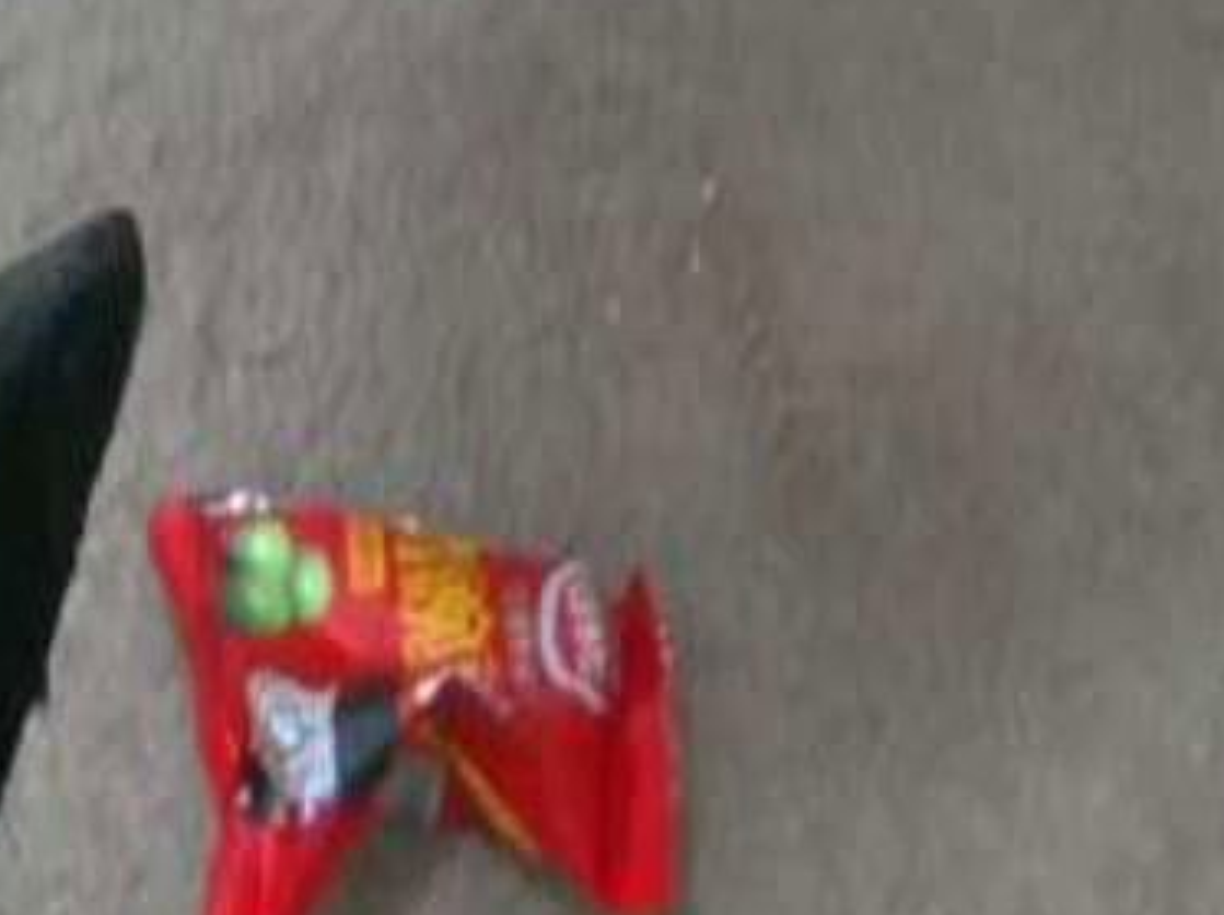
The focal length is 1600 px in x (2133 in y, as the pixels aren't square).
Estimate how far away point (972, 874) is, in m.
0.221
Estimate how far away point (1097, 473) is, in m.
0.232
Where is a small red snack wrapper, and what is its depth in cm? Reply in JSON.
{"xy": [375, 660], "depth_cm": 21.0}
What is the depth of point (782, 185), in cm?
24.1
